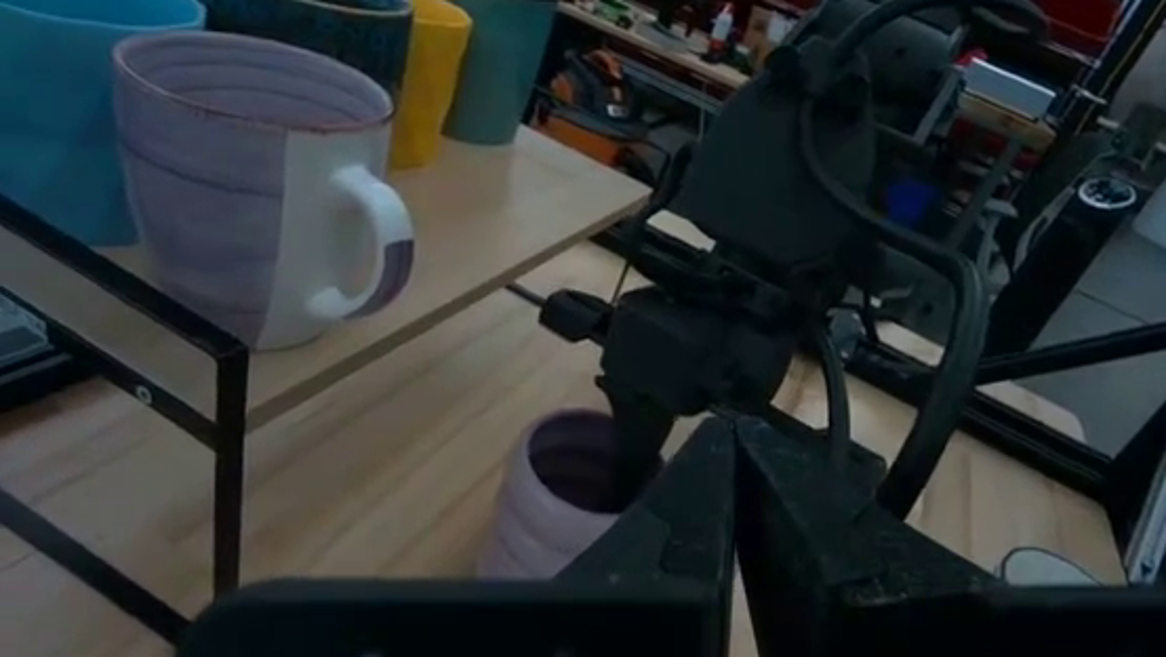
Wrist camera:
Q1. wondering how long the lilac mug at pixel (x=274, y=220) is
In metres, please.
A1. 0.121 metres.

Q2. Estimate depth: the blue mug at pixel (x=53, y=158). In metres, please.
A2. 0.263 metres.

